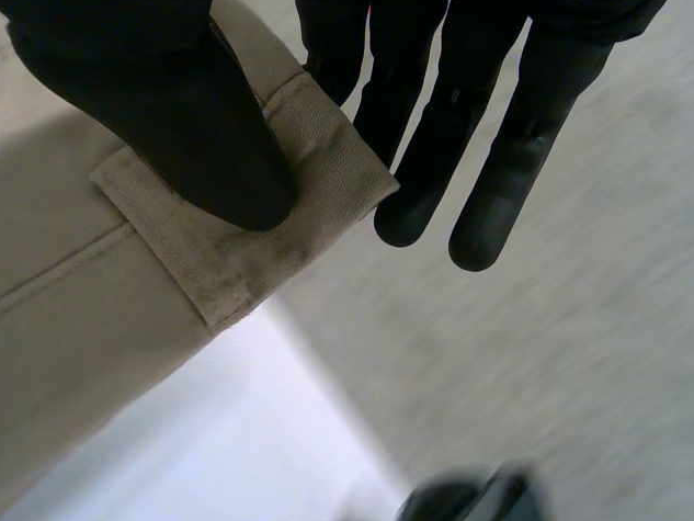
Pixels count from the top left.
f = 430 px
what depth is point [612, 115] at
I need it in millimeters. 529
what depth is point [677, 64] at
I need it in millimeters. 506
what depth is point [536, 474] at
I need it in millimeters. 615
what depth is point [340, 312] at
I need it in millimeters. 646
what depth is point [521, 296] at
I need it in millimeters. 584
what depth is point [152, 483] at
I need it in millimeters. 323
